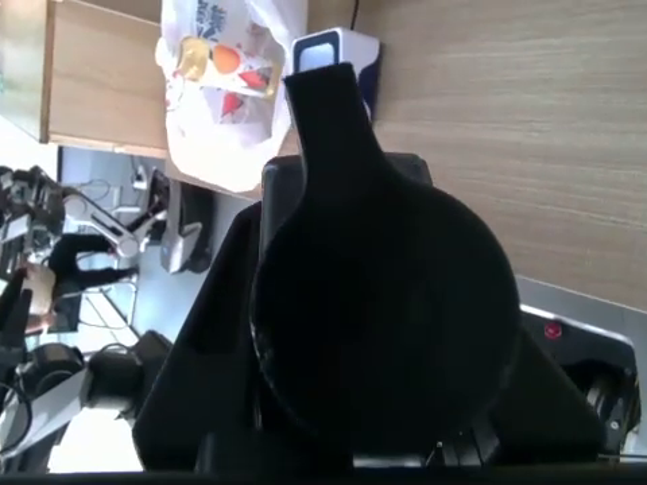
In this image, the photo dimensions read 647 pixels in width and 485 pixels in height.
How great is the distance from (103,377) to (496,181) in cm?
59.8

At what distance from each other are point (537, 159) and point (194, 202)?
77.02 inches

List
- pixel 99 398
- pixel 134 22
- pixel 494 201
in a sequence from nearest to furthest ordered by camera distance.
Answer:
1. pixel 494 201
2. pixel 99 398
3. pixel 134 22

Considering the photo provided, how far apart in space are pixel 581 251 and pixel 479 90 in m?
0.179

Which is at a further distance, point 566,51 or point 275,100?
point 275,100

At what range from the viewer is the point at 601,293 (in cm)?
35.6

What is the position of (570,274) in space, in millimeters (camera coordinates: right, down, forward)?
(201, 26, 373)

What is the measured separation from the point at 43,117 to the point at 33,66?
139 mm

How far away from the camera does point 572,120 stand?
37.5cm

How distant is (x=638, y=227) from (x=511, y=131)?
0.132 meters

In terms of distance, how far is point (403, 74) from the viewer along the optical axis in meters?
0.508

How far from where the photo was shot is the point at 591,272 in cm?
36.2

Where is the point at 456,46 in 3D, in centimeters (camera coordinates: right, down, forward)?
(13.4, -20.1, 45.8)

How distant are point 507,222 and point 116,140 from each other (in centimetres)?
87.6

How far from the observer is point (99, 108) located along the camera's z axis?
0.932m

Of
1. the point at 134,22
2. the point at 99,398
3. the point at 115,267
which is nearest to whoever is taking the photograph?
the point at 99,398

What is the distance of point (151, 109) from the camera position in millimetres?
1000

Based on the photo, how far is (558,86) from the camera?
0.383 metres

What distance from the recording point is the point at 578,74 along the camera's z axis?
372mm

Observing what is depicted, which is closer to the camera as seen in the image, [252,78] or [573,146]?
[573,146]

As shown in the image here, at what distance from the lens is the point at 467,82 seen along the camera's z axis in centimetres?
44.8

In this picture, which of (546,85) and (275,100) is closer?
(546,85)

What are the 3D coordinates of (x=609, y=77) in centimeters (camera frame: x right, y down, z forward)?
(22.2, -12.9, 35.6)
